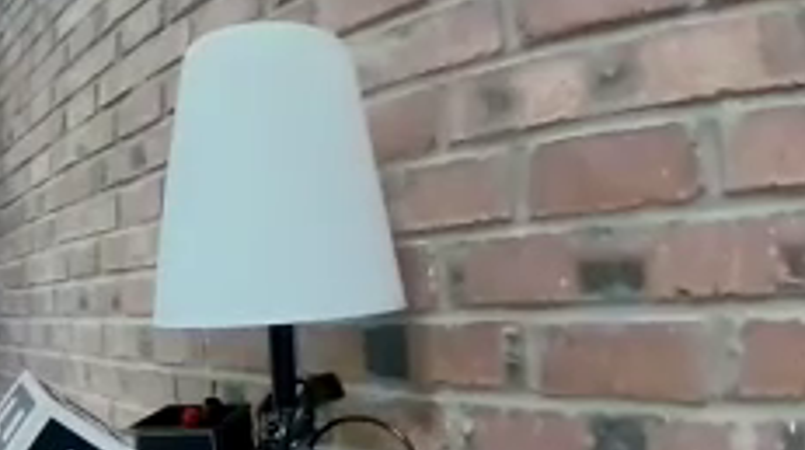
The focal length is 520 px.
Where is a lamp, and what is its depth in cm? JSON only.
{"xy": [277, 225], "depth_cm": 27.5}
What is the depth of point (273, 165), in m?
0.28
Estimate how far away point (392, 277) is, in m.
0.31
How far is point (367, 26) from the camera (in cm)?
41.1
